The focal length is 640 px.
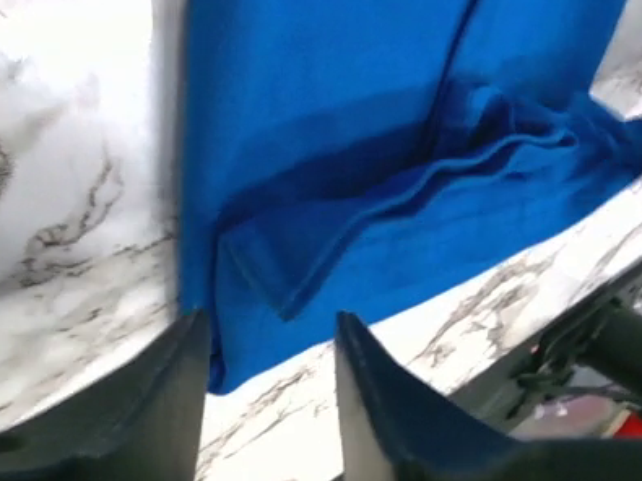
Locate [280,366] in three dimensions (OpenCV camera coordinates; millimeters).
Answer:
(-16, 49, 246)

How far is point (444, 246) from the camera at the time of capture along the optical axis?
0.223 meters

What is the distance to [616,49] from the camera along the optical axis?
1.044 feet

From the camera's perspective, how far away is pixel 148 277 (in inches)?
6.84

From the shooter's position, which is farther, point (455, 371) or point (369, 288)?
point (455, 371)

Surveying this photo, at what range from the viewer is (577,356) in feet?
1.781

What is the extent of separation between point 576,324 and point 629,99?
206 mm

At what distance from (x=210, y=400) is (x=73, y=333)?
0.237 feet

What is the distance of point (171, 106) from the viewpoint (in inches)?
5.95

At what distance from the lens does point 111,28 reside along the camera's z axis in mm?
131

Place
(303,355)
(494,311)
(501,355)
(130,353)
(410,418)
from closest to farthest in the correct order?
1. (410,418)
2. (130,353)
3. (303,355)
4. (494,311)
5. (501,355)

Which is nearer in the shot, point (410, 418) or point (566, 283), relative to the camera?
point (410, 418)

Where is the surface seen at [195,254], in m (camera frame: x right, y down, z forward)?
(-0.034, 0.004, 0.172)

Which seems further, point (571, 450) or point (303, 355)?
point (303, 355)

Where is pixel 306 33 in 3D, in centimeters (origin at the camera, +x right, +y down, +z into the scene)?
(-0.4, -5.2, 16.0)

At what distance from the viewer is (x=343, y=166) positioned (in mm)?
198

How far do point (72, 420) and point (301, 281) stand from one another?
90mm

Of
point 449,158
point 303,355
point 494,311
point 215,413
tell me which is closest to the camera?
point 449,158

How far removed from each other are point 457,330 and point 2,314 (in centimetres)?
26.2

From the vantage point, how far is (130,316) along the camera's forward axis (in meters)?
0.177

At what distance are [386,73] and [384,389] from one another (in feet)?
0.393

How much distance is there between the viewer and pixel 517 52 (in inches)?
9.18
